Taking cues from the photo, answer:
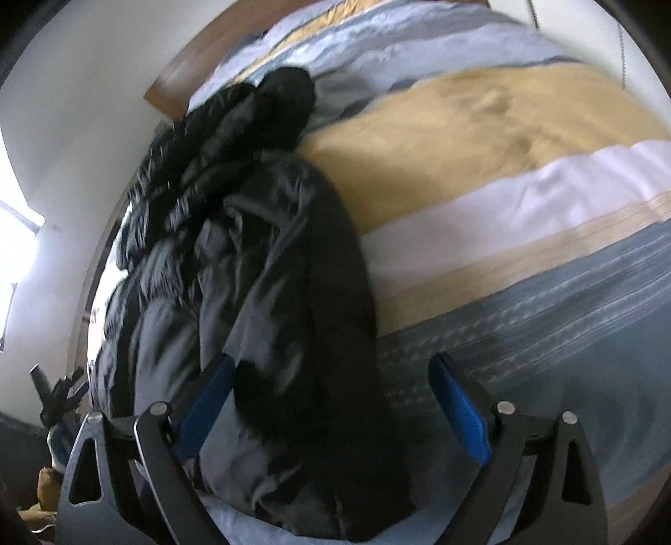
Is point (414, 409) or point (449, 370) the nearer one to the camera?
point (449, 370)

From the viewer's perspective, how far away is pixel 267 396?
0.092 m

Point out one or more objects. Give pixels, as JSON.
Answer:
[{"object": "jacket", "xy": [260, 268]}]

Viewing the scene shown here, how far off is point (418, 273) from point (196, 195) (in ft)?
0.693

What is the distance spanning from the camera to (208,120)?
287mm

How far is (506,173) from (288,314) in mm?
168

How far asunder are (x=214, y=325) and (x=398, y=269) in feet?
0.396

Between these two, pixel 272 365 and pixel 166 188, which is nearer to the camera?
pixel 272 365

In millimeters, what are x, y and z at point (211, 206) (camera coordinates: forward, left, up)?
(220, 115, 72)

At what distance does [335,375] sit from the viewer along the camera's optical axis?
3.66 inches

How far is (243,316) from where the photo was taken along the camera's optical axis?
0.386 feet

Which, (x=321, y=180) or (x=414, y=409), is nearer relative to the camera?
(x=414, y=409)

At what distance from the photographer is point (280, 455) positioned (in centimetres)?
7.8

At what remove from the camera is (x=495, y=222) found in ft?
0.431

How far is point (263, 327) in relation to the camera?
0.108 meters

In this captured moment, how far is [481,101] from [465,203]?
0.422ft

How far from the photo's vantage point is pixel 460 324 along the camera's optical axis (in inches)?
4.76

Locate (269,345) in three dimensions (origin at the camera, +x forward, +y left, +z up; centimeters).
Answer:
(10.3, 2.6, -2.6)
